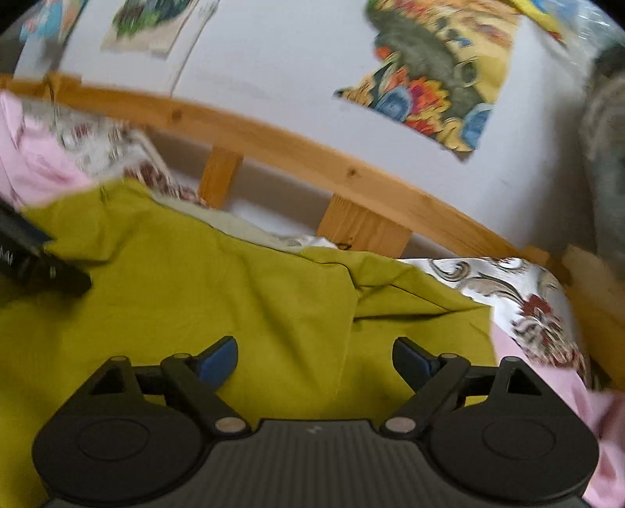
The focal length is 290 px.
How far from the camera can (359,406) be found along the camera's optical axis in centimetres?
14.2

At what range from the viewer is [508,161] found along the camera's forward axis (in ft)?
1.218

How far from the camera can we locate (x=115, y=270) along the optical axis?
15.2 centimetres

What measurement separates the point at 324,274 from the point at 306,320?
0.033 metres

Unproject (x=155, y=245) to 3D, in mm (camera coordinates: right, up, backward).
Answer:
(-104, 16, -168)

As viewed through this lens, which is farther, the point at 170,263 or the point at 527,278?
the point at 527,278

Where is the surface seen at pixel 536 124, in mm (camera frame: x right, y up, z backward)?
(375, 248, -337)

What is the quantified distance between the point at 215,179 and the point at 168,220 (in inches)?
9.38

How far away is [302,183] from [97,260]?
29.6 centimetres

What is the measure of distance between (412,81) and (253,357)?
1.456ft

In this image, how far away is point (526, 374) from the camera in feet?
0.230

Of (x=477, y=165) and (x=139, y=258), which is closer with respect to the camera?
(x=139, y=258)

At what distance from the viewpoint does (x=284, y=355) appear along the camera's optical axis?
0.472ft

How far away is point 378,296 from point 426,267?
0.452 ft

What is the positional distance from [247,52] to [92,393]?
0.523m

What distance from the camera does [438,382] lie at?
7.5cm

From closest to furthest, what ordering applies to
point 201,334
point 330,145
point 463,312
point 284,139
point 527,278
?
point 201,334
point 463,312
point 527,278
point 284,139
point 330,145

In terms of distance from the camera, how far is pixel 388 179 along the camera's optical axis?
35.2 cm

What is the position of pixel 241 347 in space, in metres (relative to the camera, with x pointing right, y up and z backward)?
(-0.038, -0.040, -0.143)

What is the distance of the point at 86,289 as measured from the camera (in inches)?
5.36

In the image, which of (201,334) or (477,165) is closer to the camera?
(201,334)

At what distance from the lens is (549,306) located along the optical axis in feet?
0.694

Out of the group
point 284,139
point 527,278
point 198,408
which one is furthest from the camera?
point 284,139
